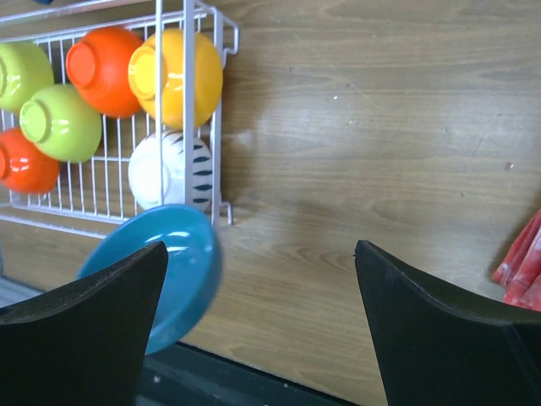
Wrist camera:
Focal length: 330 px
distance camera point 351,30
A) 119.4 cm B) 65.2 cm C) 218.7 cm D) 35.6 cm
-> D) 35.6 cm
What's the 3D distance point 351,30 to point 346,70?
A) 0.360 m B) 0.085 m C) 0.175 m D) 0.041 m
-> D) 0.041 m
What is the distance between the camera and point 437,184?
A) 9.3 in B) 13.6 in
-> B) 13.6 in
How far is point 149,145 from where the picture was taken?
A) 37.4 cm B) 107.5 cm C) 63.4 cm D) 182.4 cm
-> A) 37.4 cm
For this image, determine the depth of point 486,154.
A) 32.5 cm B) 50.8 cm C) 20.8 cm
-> A) 32.5 cm
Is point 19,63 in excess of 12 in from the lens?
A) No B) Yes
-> B) Yes
